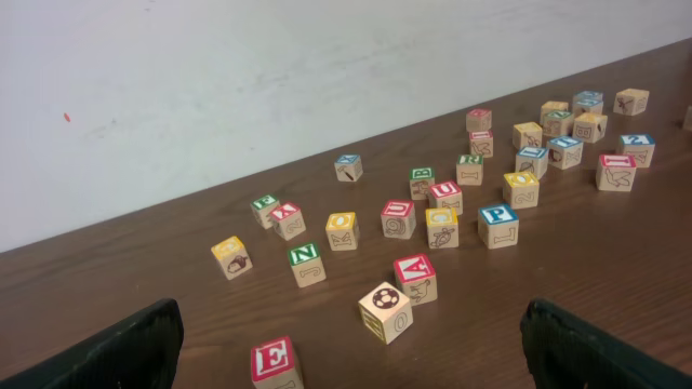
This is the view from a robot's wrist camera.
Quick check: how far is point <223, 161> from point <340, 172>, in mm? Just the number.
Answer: 215
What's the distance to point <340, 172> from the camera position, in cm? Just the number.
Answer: 52.1
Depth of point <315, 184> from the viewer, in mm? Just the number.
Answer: 538
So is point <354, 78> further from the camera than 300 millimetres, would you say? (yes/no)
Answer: yes
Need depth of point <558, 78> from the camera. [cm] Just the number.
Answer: 73.2
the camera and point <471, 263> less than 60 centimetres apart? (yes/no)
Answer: yes
